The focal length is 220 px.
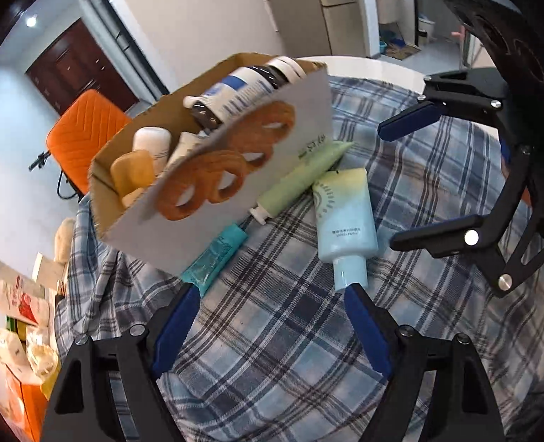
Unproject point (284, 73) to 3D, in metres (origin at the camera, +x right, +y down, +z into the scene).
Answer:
(0.009, -0.111, 0.138)

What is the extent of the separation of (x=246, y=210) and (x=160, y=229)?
0.252ft

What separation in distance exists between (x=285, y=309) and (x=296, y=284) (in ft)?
0.069

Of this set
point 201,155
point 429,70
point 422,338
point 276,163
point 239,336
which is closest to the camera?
point 422,338

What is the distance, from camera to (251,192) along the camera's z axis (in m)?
0.178

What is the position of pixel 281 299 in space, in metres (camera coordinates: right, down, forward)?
(0.008, 0.059, 0.157)

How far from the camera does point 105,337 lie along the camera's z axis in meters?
0.169

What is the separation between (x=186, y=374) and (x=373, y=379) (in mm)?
143

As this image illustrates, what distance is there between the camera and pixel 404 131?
13.7cm

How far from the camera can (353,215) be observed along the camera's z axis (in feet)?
0.509

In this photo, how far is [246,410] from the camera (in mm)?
117

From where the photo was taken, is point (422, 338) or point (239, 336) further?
point (239, 336)

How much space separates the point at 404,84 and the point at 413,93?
0.121ft

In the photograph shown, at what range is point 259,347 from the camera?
5.64 inches

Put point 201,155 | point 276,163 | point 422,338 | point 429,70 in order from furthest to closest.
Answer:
point 429,70 → point 276,163 → point 201,155 → point 422,338

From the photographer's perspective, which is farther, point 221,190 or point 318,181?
point 318,181

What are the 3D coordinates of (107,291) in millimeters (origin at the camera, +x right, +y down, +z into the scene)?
(-207, 87, 208)

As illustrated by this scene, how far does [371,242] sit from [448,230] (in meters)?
0.065

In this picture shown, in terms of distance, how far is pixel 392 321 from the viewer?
0.074 metres

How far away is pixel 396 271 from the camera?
0.142 meters

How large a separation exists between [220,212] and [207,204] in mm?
16

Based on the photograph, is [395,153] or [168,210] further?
[395,153]

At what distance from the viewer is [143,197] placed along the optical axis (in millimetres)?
114
